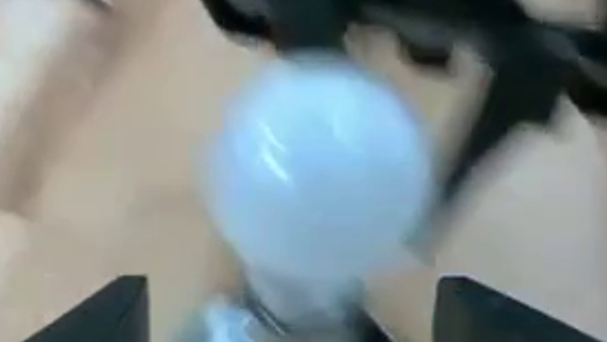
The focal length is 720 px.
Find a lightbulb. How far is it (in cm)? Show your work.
Location: (319, 189)
Edge pixels: (234, 245), (405, 103)
Size in the image = sqrt((405 - 234)**2 + (245 - 103)**2) = 222 px
Actual size ~ 5.5 cm
Depth = focal length * actual size / size in the image = 720 * 5.5 / 222 = 17.8 cm
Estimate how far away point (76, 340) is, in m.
0.080
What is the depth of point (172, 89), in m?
0.415
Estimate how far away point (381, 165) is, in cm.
17.0
